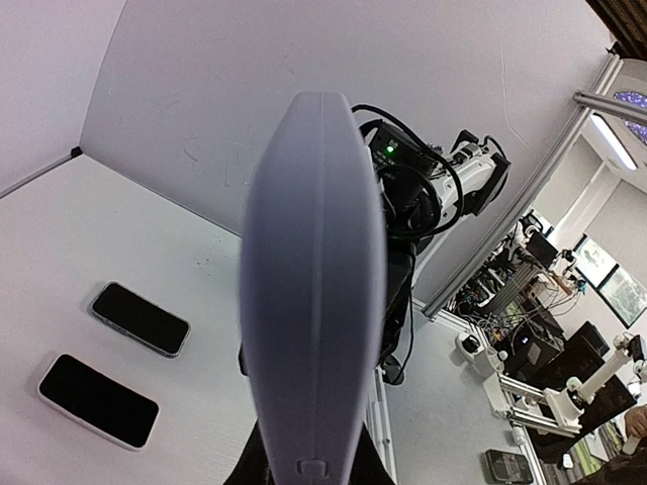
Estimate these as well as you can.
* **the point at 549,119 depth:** 66 cm
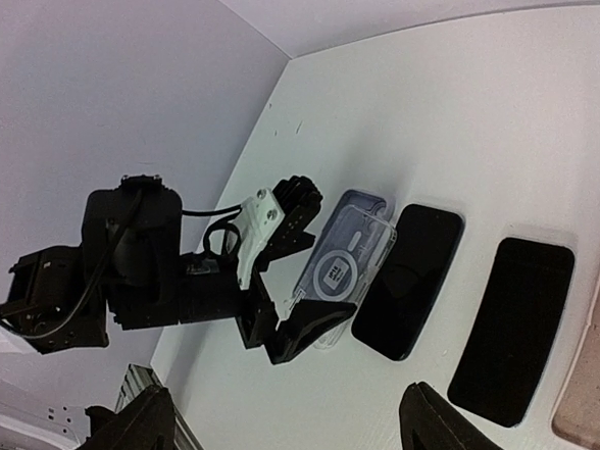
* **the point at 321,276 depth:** 40 cm
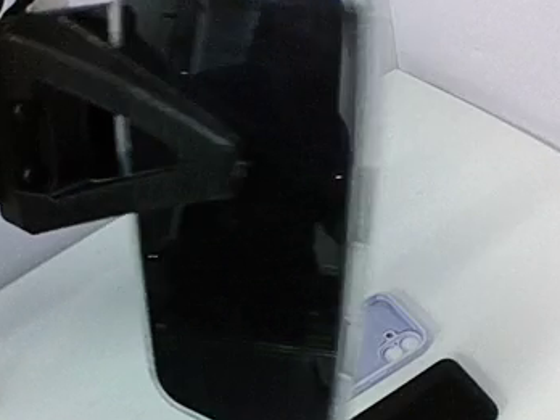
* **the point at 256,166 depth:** 14 cm
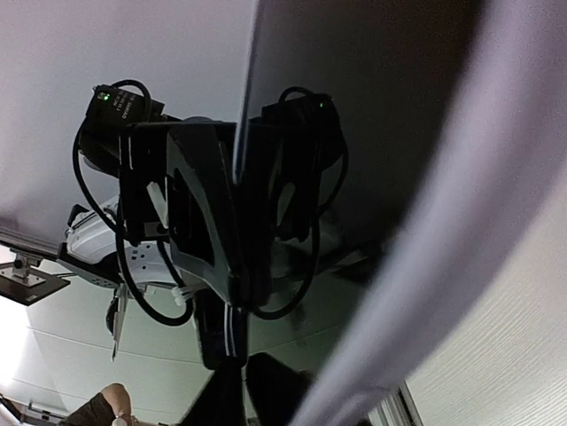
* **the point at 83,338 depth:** 137 cm
